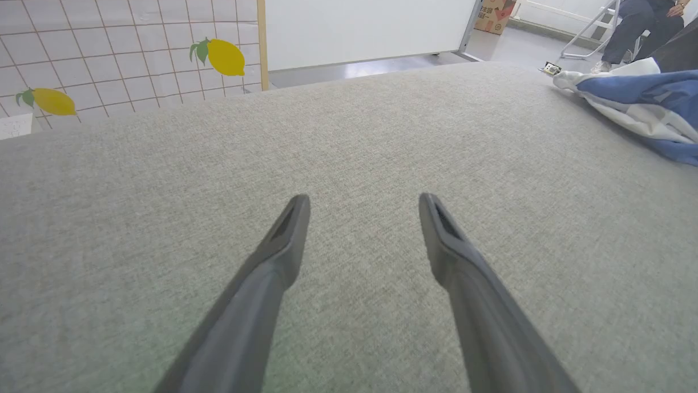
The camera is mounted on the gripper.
- Distance of the white board located at [359, 21] from the lens? Round it. Tell me briefly.
- About 98 centimeters.
- need distance the white board located at [359, 21] to the lemon-patterned screen located at [103, 45]
Round it. Tell me briefly.
- ~78 centimeters
- Measured from the camera, is the point at [472, 72] farther than the lemon-patterned screen located at [103, 45]? Reply YES or NO.
- NO.
- Is the camera more than 30 centimeters away from the point at [487, 215]? Reply YES or NO.
- NO.
- Which is at less depth: the point at [299, 114] or the point at [408, 208]? Tell me briefly.
- Closer: the point at [408, 208]
